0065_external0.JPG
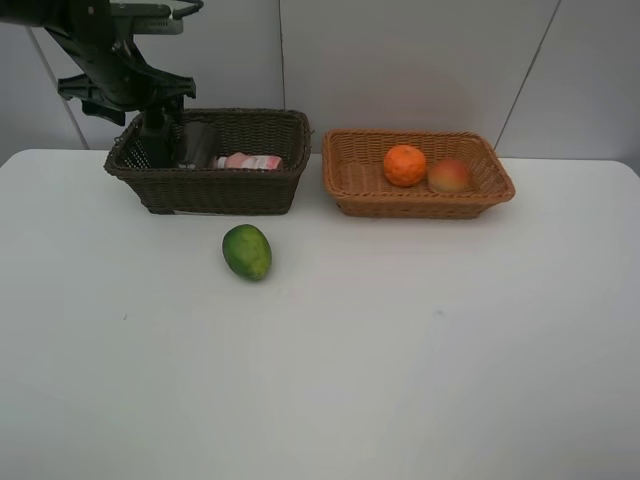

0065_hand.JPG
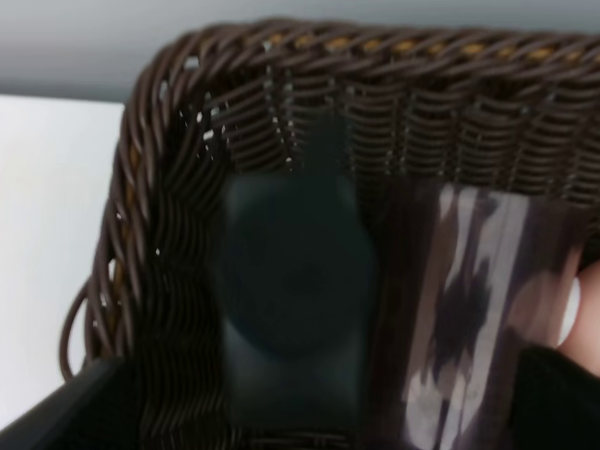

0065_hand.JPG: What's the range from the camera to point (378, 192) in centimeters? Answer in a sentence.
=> The camera sees point (378, 192) at a depth of 25.8 cm.
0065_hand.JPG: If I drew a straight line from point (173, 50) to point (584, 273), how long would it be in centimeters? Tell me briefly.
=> Straight-line distance, point (173, 50) to point (584, 273): 18.1 cm.
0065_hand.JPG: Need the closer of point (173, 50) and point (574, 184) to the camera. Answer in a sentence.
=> Of point (173, 50) and point (574, 184), the lower depth value goes to point (173, 50).
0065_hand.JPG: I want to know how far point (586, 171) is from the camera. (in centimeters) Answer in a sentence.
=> Looking through the camera, point (586, 171) is about 24.4 cm away.
